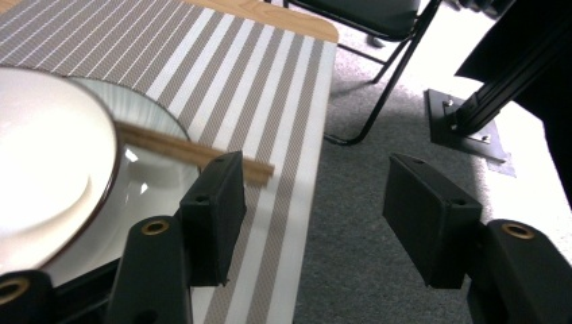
- Which lies at a shorter distance from the camera: the spot at pixel <431, 257> or the spot at pixel <524, 181>? Use a full sentence.
- Between the spot at pixel <524, 181> and the spot at pixel <431, 257>, the nearer to the camera turns out to be the spot at pixel <431, 257>.
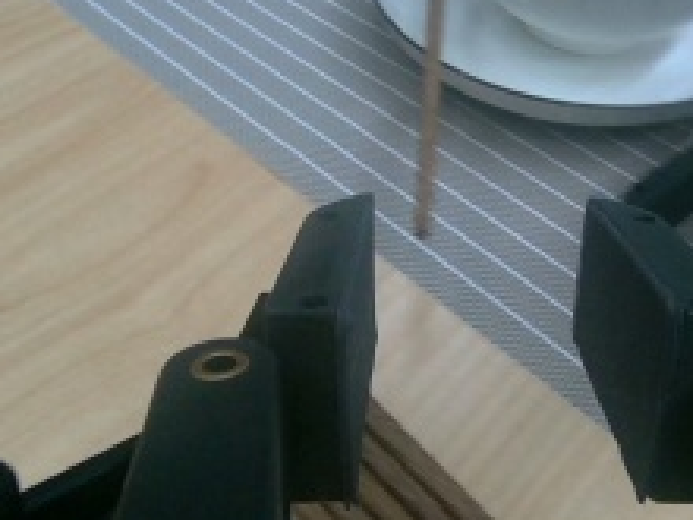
- Which lies at a shorter distance from the camera: the spot at pixel <458, 486> or the spot at pixel <58, 332>? Use a full sentence.
- Between the spot at pixel <58, 332> and the spot at pixel <458, 486>, the nearer to the camera turns out to be the spot at pixel <458, 486>.
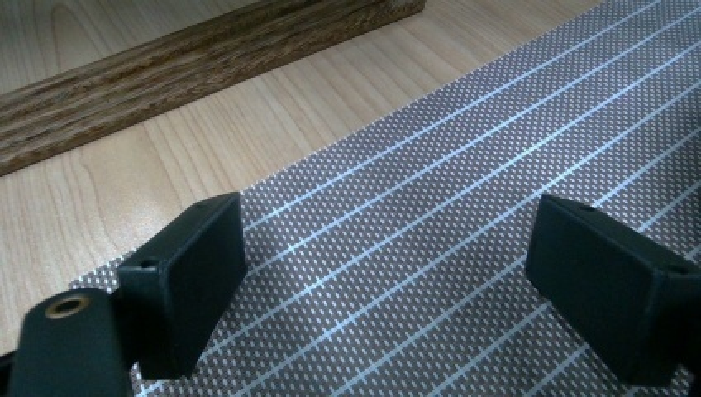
- Which lies at a shorter distance from the camera: the spot at pixel <91, 22> or the spot at pixel <25, 229>? Use a full sentence.
- Between the spot at pixel <25, 229> and the spot at pixel <91, 22>, the nearer to the camera turns out to be the spot at pixel <25, 229>.
